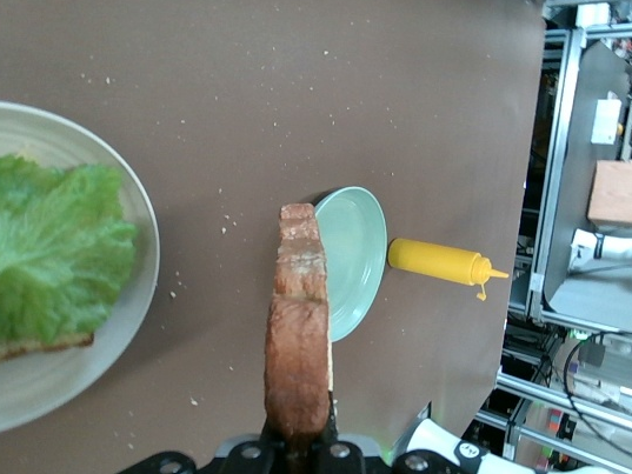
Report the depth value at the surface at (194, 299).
roughly 0.427 m
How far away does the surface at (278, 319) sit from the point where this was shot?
roughly 0.134 m
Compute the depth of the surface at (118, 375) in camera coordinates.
roughly 0.377 m
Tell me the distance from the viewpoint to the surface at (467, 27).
roughly 0.821 m
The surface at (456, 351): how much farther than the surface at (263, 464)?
roughly 0.992 m
